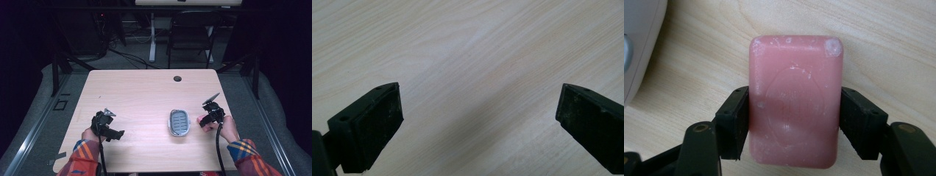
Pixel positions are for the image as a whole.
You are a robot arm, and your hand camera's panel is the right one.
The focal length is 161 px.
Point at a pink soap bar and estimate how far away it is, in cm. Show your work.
Position in the image: (795, 99)
Opposite edges: (749, 101), (839, 101)
Span in pixels = 839 − 749 = 90 px
Real span ≈ 4.3 cm
Distance from the camera = focal length × real span ÷ span in pixels = 161 × 4.3 ÷ 90 = 7.7 cm
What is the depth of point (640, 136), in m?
0.129
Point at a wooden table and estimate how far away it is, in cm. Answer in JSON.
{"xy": [881, 33], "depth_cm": 10.6}
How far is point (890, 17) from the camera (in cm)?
10.4
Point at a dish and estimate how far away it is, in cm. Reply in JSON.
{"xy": [638, 47], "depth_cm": 8.2}
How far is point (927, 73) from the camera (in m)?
0.106
